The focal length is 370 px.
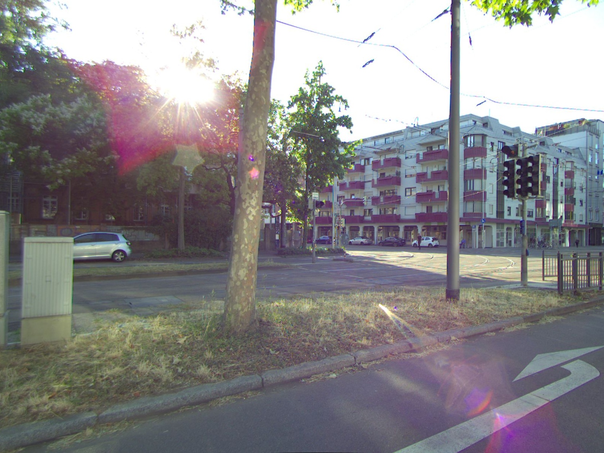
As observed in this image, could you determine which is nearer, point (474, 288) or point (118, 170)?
point (474, 288)

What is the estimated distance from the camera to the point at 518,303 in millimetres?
6700

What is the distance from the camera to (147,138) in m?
21.4

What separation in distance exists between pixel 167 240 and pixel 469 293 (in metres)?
23.2

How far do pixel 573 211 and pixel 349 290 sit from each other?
75.5m

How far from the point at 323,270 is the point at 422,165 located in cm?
4380

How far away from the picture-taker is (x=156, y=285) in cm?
1044

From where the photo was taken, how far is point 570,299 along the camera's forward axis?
294 inches

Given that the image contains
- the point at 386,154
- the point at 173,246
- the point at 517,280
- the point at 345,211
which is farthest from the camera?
the point at 345,211

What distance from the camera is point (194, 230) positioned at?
27.5m

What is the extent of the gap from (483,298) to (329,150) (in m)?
22.0

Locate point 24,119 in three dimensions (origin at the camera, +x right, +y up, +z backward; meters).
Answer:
(-14.21, 5.28, -19.88)

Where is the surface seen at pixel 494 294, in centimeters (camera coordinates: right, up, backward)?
(403, -137, -758)

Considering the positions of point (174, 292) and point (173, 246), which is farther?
point (173, 246)

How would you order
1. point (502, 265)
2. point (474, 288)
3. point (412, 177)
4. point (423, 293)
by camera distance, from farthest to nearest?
1. point (412, 177)
2. point (502, 265)
3. point (474, 288)
4. point (423, 293)

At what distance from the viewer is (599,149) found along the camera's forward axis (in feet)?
241

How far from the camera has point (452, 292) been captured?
6945mm

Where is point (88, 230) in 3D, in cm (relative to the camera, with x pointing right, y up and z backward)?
(-1090, -18, -1960)

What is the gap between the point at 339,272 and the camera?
14.0 m

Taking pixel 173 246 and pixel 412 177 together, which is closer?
pixel 173 246

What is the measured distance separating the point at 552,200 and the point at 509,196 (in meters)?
62.3

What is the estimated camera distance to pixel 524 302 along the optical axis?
6.80 meters

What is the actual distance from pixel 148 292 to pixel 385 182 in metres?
51.4
